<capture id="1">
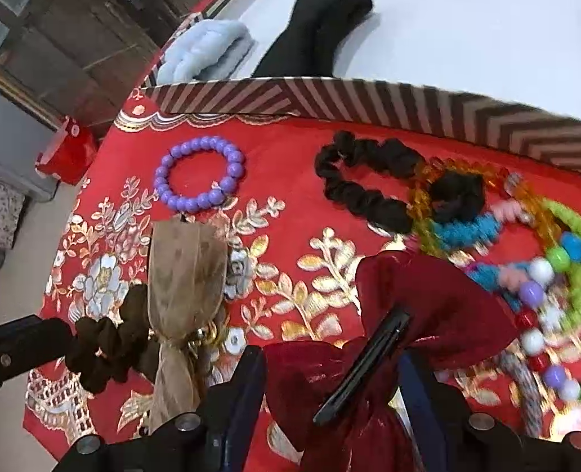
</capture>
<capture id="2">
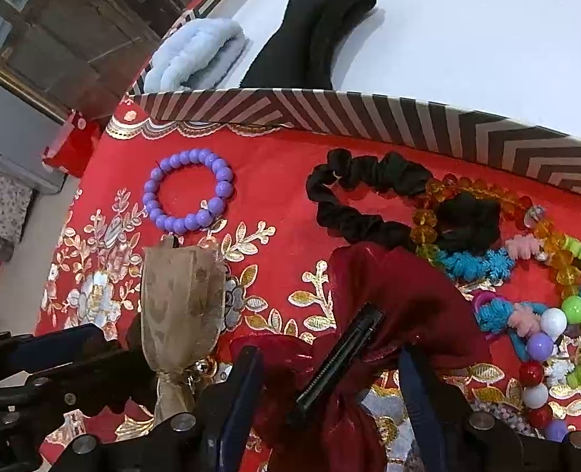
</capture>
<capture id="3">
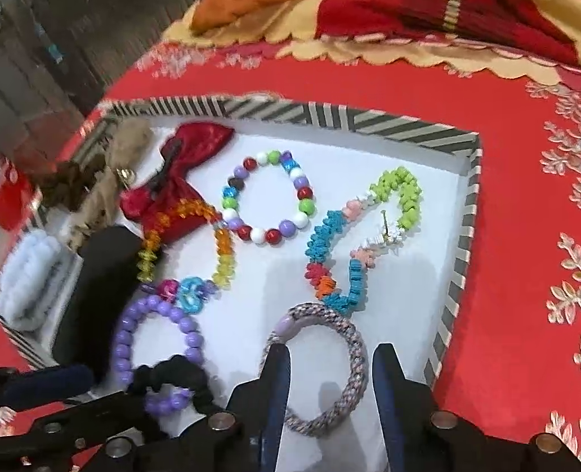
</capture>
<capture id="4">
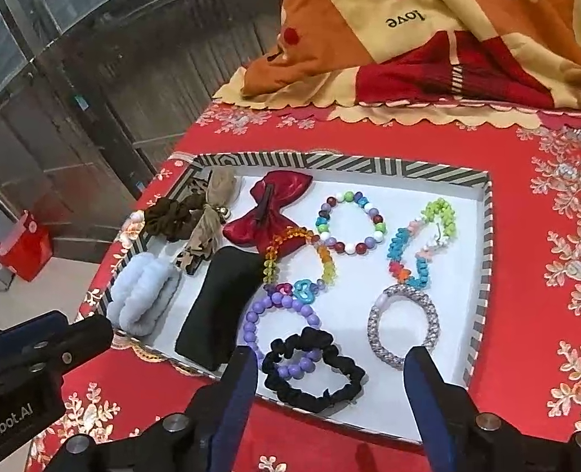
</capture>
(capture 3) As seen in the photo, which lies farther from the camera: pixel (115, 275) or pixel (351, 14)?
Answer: That's pixel (351, 14).
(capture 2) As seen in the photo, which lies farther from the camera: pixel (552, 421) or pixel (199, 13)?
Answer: I'd go with pixel (199, 13).
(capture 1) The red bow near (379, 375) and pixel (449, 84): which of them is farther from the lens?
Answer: It would be pixel (449, 84).
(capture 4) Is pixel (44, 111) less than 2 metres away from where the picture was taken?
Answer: yes
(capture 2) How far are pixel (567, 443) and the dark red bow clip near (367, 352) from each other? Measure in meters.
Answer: Best guess: 0.074 metres.
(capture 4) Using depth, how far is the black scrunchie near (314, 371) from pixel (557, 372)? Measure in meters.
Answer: My estimate is 0.185 metres.
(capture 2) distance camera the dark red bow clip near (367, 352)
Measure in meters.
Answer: It's 0.114 metres away.
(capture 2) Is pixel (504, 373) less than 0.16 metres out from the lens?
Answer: yes
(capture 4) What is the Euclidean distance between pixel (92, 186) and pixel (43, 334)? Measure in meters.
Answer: Best guess: 1.445 metres.
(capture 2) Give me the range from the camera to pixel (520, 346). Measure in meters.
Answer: Depth: 0.098 metres.
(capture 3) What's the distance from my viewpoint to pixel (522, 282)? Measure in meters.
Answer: 0.158 metres or so.
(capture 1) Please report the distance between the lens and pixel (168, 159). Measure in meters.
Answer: Approximately 0.235 metres.
